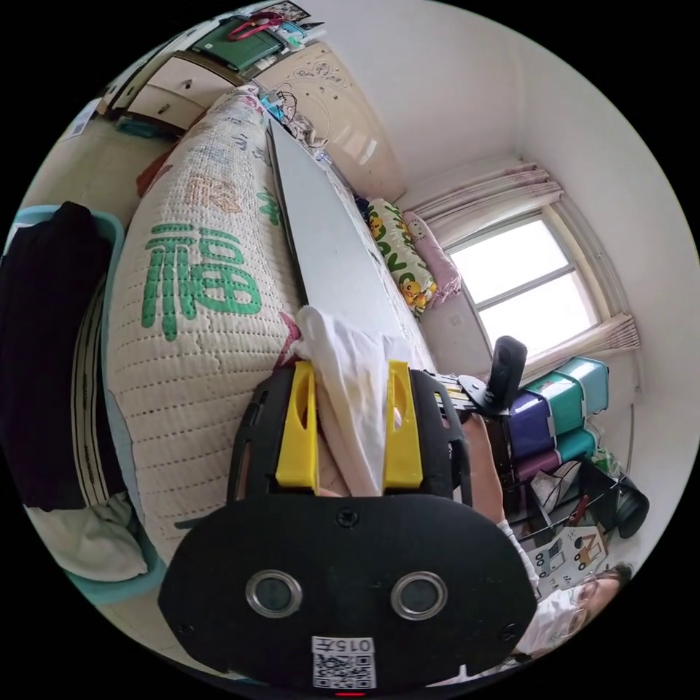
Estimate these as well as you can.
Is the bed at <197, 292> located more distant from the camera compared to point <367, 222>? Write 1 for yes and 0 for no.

0

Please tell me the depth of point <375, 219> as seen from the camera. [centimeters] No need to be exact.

225 centimeters

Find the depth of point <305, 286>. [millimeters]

336 millimeters

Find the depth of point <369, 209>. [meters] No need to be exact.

2.30 meters

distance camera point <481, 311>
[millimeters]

2776 millimeters

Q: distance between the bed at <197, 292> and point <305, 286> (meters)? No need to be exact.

0.19 meters

